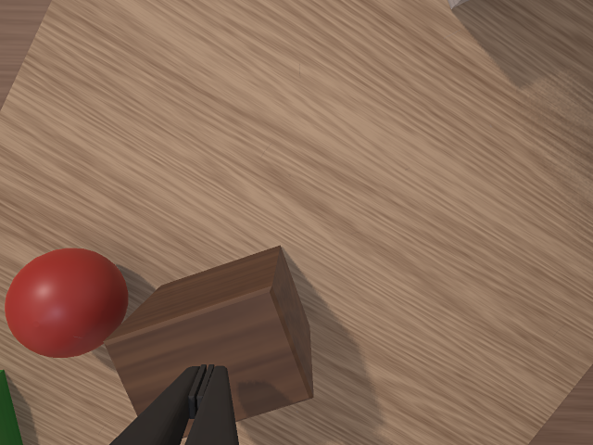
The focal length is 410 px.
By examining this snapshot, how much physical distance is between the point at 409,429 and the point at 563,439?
0.07m

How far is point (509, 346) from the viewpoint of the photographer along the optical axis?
18.8 cm

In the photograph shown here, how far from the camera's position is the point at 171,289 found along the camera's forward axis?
16.7 cm

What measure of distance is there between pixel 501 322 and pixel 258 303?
0.12 metres

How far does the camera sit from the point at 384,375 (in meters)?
0.19

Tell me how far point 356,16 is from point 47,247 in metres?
0.17

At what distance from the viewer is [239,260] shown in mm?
178

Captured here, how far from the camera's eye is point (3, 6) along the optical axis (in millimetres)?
165

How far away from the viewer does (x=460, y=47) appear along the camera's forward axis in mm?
165

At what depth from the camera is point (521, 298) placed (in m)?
0.18

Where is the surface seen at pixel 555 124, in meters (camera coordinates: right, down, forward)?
(0.108, -0.041, 0.170)

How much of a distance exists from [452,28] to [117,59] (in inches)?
5.38

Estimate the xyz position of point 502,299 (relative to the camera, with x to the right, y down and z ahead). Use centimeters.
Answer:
(9.3, 3.5, 18.4)

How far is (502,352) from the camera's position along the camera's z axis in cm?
18.8

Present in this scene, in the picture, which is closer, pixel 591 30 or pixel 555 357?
pixel 591 30
